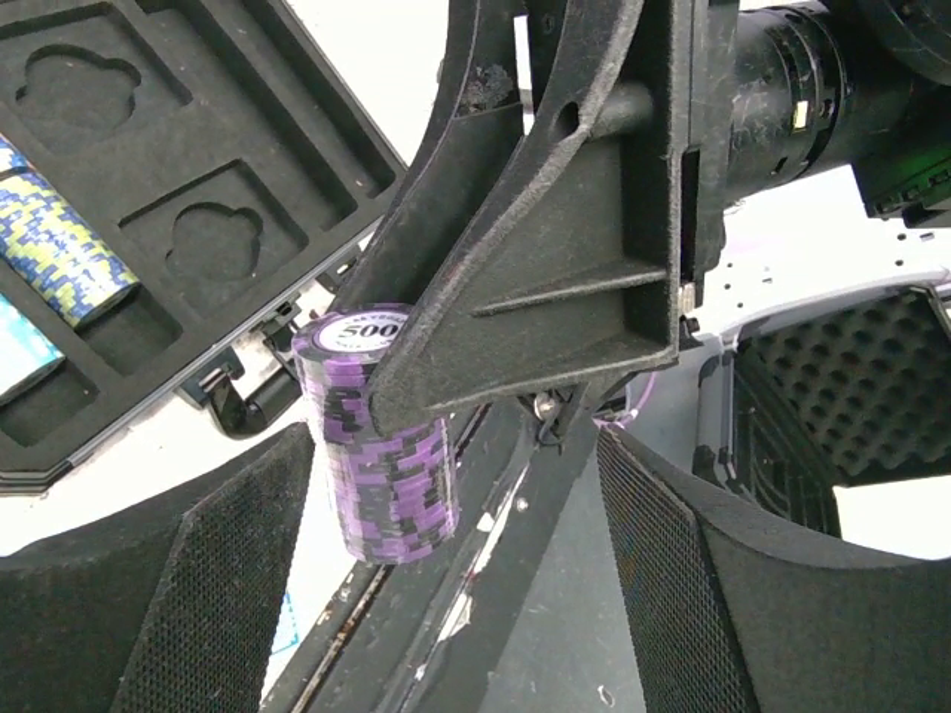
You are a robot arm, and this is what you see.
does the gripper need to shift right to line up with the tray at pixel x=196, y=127 No.
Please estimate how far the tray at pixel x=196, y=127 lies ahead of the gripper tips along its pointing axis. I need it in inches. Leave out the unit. 9.9
